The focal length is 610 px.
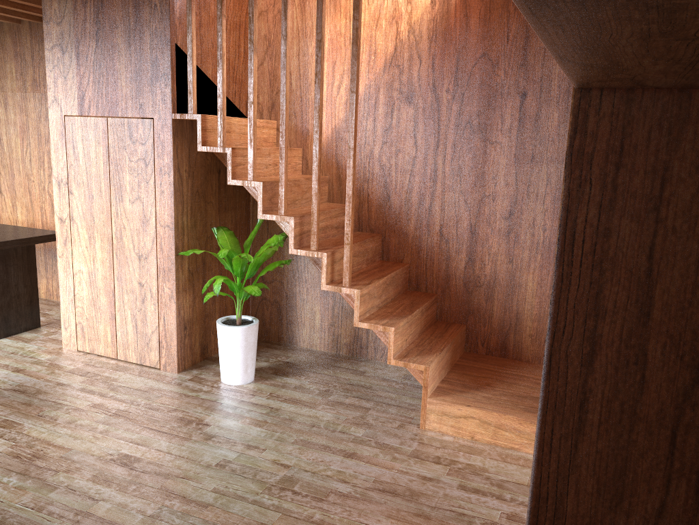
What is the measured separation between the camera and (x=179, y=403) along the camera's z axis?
3391mm

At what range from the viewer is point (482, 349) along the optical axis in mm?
3871

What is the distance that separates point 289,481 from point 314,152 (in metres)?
1.65

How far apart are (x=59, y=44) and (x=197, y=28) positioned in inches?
37.5

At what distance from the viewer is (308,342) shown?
437cm

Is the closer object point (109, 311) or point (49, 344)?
point (109, 311)

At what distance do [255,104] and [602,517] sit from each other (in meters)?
3.22

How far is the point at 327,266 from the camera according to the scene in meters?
3.29

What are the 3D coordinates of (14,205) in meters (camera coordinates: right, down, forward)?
(-3.03, -0.53, 5.31)

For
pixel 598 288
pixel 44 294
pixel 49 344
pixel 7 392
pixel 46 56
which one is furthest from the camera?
pixel 44 294

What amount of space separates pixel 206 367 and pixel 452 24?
262 centimetres

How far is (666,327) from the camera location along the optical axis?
0.33 m

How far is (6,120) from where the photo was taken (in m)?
5.18

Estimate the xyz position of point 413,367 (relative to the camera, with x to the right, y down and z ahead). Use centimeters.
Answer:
(28, 53, 317)

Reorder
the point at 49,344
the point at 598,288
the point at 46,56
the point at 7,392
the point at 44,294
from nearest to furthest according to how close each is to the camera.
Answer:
the point at 598,288 < the point at 7,392 < the point at 46,56 < the point at 49,344 < the point at 44,294

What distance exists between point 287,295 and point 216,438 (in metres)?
1.51

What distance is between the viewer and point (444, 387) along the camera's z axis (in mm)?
3326

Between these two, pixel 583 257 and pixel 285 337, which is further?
pixel 285 337

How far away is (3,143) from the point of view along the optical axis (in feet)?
17.2

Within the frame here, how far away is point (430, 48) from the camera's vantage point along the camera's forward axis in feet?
12.1

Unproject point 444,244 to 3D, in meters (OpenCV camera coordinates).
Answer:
(0.54, -0.14, 3.85)

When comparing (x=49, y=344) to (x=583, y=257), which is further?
(x=49, y=344)

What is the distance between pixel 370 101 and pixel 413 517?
2.52 m
